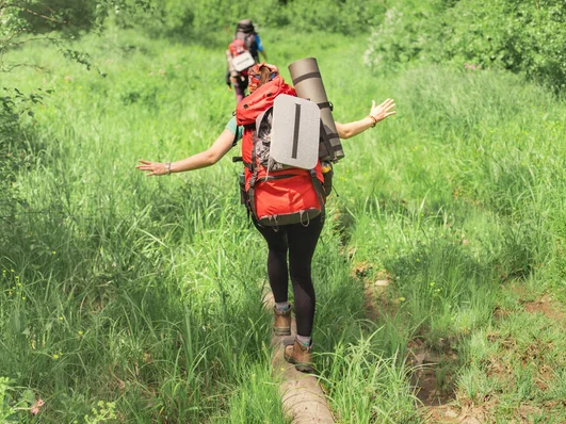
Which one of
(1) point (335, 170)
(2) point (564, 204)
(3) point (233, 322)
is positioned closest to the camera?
(3) point (233, 322)

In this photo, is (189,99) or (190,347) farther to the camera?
(189,99)

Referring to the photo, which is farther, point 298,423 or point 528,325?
point 528,325

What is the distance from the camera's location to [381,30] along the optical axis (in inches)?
543

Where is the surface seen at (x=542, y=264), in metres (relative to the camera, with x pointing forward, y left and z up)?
(4.52, -1.82, -0.37)

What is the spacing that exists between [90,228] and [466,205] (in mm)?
3130

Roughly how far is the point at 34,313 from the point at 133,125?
4380mm

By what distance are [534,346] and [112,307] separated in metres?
2.53

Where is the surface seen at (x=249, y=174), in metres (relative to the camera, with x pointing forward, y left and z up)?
(3.27, 0.17, 0.19)

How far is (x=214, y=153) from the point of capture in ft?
11.2

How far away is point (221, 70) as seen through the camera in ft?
43.0

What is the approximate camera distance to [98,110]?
8.50 m

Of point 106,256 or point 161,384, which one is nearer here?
point 161,384

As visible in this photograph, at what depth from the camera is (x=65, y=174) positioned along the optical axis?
564 cm

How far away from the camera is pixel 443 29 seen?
445 inches

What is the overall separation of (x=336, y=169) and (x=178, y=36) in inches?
551

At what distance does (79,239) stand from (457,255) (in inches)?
105

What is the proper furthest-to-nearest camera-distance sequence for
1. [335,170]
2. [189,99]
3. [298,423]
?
[189,99] > [335,170] > [298,423]

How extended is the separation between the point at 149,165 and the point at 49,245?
52.6 inches

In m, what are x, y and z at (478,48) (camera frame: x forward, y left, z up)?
(9.06, -2.75, 2.30)

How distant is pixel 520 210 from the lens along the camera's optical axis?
5.04 metres

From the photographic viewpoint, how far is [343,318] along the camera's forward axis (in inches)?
157

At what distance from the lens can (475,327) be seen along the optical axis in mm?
4008
